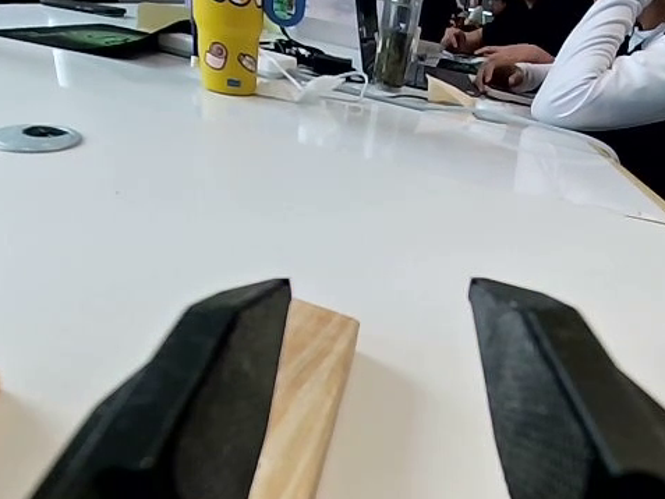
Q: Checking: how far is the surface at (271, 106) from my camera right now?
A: 544mm.
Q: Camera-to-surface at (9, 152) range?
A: 309mm.
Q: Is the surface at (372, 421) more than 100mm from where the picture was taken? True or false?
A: True.
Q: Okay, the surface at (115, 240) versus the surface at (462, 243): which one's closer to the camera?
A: The surface at (115, 240).
